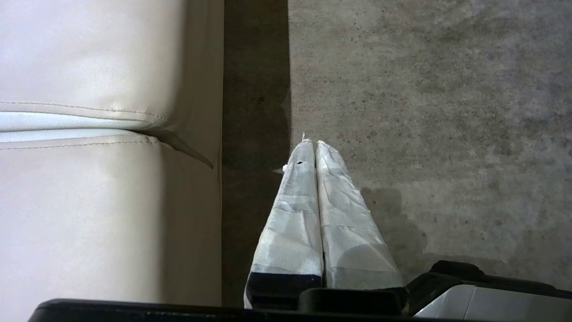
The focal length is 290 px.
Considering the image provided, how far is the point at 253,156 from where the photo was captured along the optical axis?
659 millimetres

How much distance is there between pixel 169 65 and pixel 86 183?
115mm

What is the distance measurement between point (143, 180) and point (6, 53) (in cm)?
15.0

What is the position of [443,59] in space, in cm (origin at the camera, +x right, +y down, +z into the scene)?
(38.1, -26.4, 69.7)

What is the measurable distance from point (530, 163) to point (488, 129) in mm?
118

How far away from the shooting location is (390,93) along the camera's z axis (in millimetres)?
684

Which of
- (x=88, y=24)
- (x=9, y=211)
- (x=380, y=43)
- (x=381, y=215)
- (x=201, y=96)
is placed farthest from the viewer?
(x=380, y=43)

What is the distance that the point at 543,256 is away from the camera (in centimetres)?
63.0

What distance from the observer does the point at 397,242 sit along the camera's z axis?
633 millimetres

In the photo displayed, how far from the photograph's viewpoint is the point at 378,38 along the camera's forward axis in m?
0.70

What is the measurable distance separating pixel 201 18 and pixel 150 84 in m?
0.13

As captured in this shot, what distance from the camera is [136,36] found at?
0.24 meters

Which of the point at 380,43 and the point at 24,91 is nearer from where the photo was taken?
the point at 24,91

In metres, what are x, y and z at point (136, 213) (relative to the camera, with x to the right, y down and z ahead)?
(-0.112, 0.035, 0.216)

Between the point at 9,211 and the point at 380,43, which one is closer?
the point at 9,211

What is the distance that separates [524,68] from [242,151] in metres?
0.71

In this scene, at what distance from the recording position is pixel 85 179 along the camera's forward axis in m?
0.21

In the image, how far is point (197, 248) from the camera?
31.4 centimetres

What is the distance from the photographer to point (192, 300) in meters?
0.29

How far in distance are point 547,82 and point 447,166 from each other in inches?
13.03

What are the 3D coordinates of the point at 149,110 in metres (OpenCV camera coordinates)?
(-0.113, -0.047, 0.236)

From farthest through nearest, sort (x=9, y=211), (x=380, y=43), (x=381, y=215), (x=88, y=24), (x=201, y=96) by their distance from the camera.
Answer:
(x=380, y=43) → (x=381, y=215) → (x=201, y=96) → (x=88, y=24) → (x=9, y=211)

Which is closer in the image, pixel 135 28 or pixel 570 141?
pixel 135 28
